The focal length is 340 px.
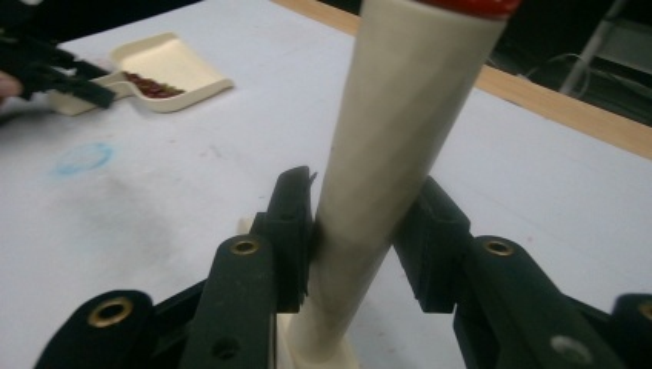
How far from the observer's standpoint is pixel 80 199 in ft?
0.978

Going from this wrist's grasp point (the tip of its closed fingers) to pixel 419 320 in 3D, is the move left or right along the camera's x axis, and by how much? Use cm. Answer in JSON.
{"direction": "right", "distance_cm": 5.2}

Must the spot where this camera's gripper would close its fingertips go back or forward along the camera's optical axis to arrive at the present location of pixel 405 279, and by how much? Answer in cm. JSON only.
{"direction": "forward", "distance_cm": 12.2}

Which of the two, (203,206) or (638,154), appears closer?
(203,206)

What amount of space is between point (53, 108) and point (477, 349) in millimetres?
488

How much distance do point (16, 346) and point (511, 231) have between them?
35.8 cm

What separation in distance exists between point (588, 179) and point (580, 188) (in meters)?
0.017

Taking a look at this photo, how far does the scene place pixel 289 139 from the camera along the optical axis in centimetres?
34.9

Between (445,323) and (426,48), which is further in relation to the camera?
(445,323)

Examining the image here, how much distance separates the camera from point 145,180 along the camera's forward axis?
0.313 meters

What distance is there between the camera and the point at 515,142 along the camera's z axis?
339mm

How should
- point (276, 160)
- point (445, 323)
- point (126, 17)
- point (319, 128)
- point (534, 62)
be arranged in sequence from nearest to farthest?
point (445, 323)
point (276, 160)
point (319, 128)
point (126, 17)
point (534, 62)

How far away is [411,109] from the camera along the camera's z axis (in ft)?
0.202

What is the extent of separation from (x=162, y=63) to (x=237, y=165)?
0.247 metres

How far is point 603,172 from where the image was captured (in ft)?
1.008

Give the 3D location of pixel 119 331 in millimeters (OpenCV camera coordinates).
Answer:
(-32, 23, 52)

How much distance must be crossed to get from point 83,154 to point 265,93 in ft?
0.668

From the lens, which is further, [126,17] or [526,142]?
[126,17]

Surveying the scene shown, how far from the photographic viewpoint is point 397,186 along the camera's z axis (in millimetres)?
75

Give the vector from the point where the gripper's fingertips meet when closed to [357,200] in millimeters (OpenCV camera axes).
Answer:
(-1, -3, -34)

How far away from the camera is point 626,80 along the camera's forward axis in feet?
5.046

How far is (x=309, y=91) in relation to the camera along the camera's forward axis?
1.343 ft

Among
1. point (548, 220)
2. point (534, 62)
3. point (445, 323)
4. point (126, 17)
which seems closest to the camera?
point (445, 323)

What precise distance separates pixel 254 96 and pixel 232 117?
0.154 ft

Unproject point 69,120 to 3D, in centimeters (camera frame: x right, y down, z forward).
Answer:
(-29.0, -7.2, 37.6)

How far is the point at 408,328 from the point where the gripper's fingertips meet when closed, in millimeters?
138

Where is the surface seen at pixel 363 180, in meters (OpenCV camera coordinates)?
(0.008, -0.001, 0.074)
